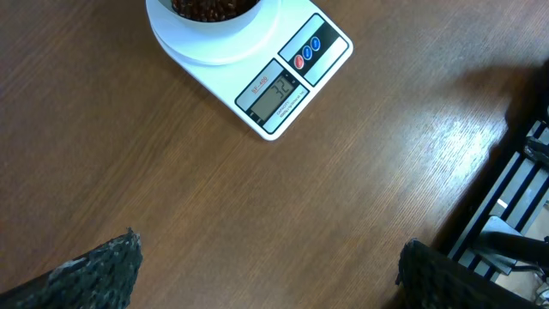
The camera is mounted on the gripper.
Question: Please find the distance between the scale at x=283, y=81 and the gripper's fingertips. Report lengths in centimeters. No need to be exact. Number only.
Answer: 24

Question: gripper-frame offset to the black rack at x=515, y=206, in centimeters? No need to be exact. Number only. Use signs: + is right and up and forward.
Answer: [27, -12, 18]

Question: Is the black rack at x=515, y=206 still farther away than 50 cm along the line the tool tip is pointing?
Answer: no

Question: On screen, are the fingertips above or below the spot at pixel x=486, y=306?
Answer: above

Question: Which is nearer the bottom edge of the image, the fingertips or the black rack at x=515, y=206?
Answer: the fingertips

